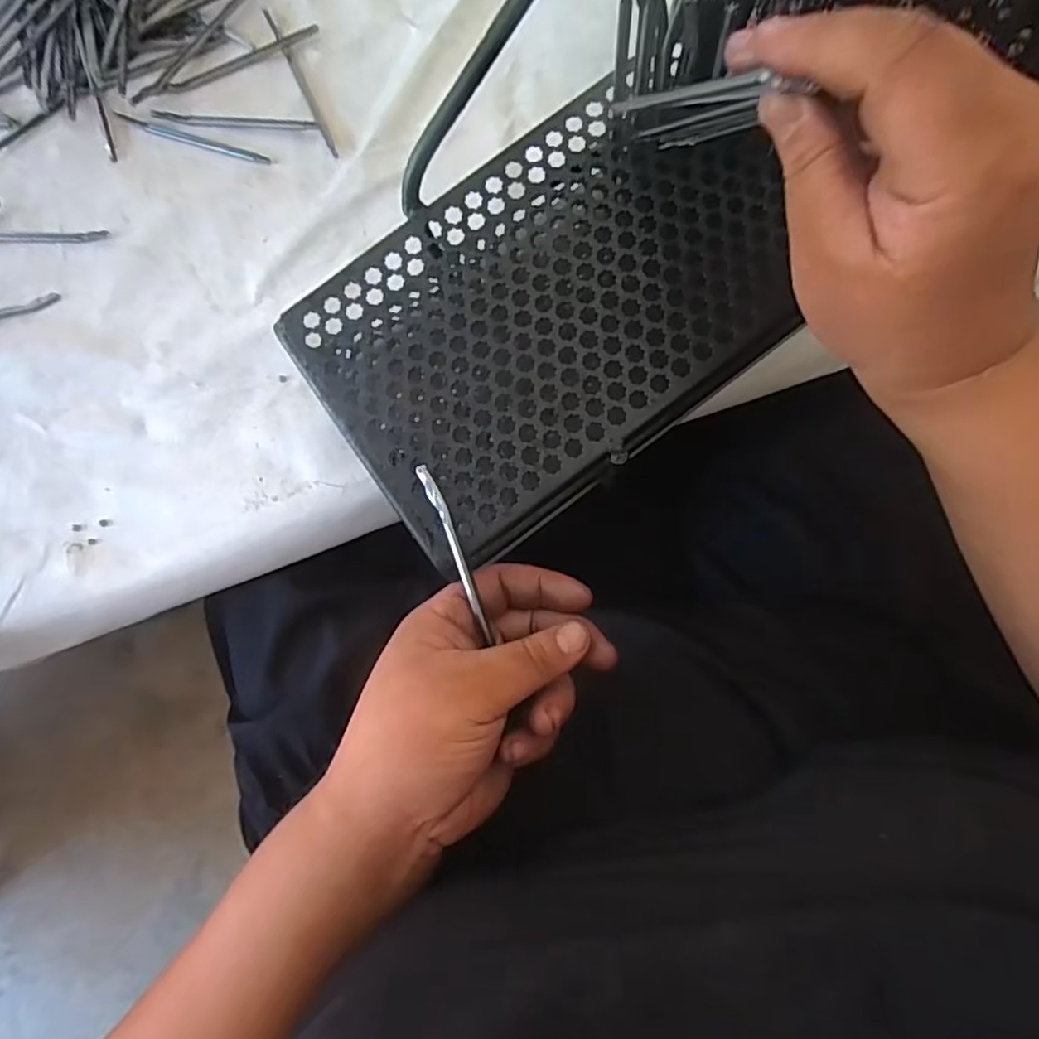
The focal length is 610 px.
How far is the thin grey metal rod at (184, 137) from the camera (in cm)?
41.6
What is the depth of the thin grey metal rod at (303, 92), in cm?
40.5
